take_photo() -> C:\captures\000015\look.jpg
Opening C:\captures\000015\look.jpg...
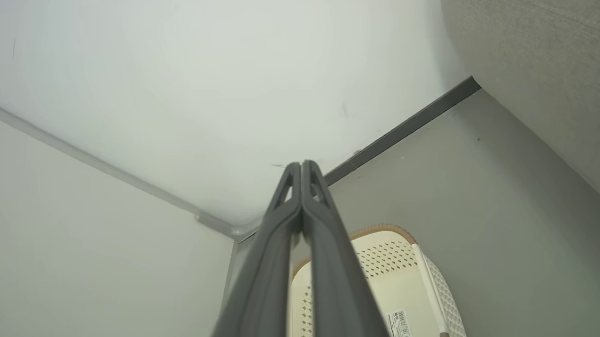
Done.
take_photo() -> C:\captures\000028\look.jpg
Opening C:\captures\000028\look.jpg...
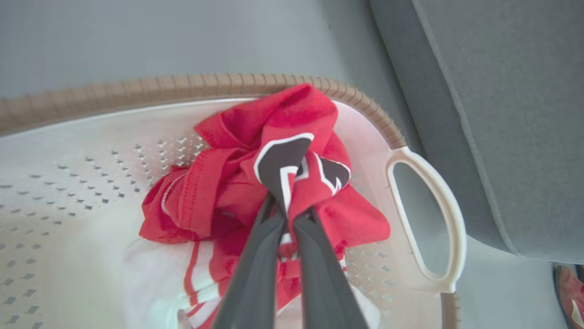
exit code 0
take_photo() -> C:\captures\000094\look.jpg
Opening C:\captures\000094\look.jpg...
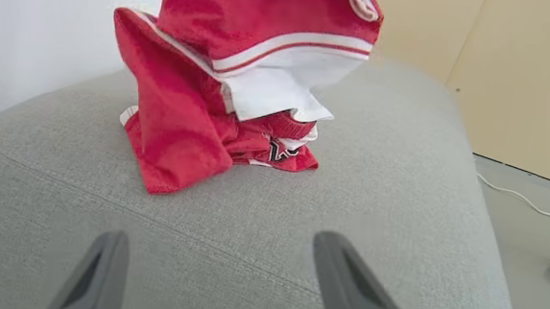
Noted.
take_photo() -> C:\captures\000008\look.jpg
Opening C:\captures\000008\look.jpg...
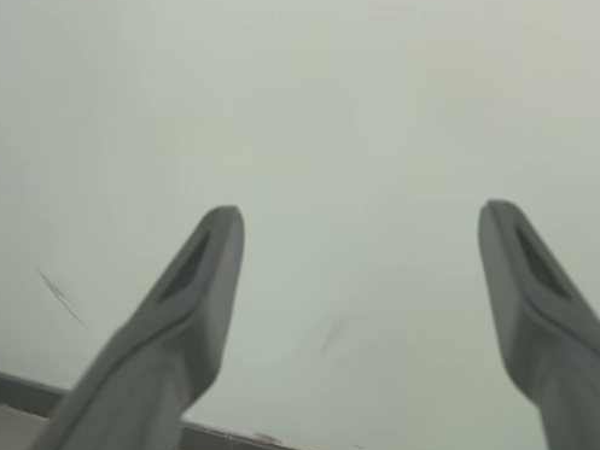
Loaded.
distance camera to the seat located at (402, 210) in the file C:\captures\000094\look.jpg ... 43.4 cm.
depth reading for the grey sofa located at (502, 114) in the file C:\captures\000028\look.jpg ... 25.9 cm.
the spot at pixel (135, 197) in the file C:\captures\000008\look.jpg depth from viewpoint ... 44.9 cm.
